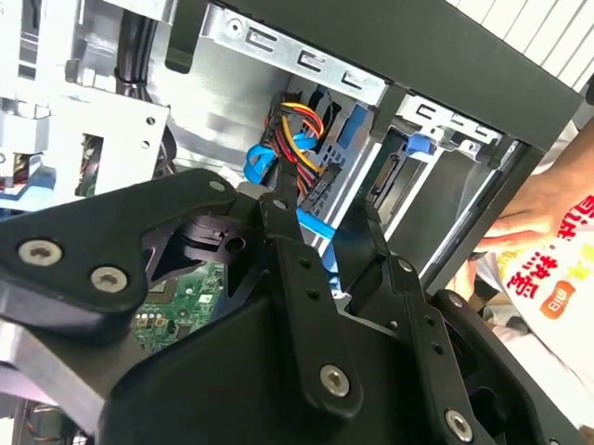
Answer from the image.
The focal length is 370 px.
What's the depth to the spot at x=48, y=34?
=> The depth of the spot at x=48, y=34 is 117 millimetres.
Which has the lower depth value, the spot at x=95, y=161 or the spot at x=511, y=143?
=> Of the spot at x=95, y=161 and the spot at x=511, y=143, the camera is closer to the spot at x=95, y=161.
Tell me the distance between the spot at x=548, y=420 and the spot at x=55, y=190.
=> The actual distance between the spot at x=548, y=420 and the spot at x=55, y=190 is close to 169 millimetres.
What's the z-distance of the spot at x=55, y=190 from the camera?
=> Judging by eye, the spot at x=55, y=190 is 139 millimetres from the camera.
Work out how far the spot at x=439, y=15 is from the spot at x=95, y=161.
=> As the crow flies, the spot at x=439, y=15 to the spot at x=95, y=161 is 153 millimetres.
